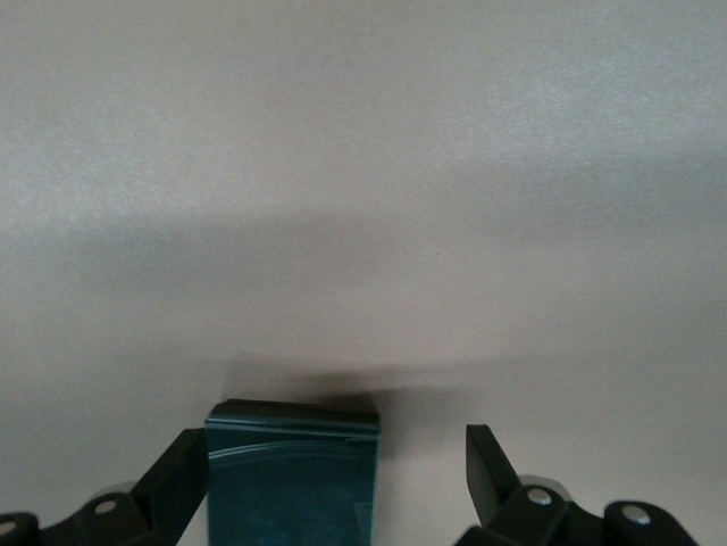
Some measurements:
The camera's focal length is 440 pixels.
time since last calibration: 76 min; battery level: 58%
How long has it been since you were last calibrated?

76 minutes

How far into the scene is the spot near <290, 478>, counting from the camera? Use a full sentence.

The image puts the spot near <290, 478> at a depth of 7 in.

camera to the surface at <105, 143> distance pls
Use a full sentence.

The camera's distance to the surface at <105, 143> comes out to 7 in.

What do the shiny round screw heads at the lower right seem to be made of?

Metal

How far does the surface at <274, 394> lie from the point of view of this shot? Use a full sentence.

In this image, the depth of the surface at <274, 394> is roughly 7 in.

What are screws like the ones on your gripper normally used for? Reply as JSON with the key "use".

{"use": "fastening parts together"}

Depth reading at the surface at <628, 488>? Use a full sentence.

The surface at <628, 488> lies at roughly 8 in from the camera.

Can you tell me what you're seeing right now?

I see a glossy, dark teal rectangular object beside my left black gripper finger, with my right finger standing apart from it, over a plain pale grey surface.

